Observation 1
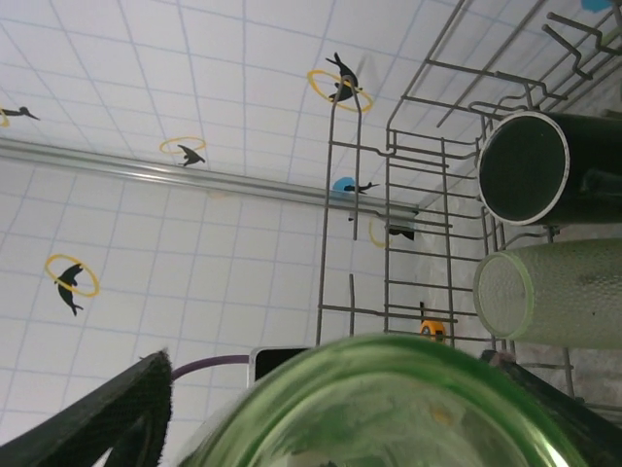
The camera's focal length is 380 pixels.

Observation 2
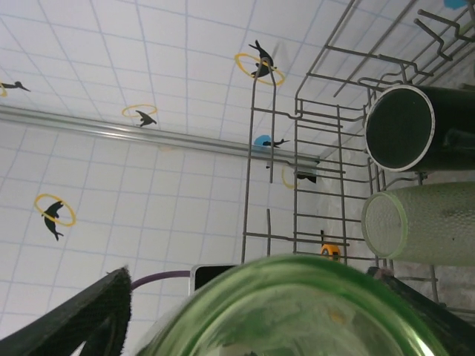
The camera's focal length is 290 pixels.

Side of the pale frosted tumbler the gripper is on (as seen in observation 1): left
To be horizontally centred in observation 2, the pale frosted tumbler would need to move left.
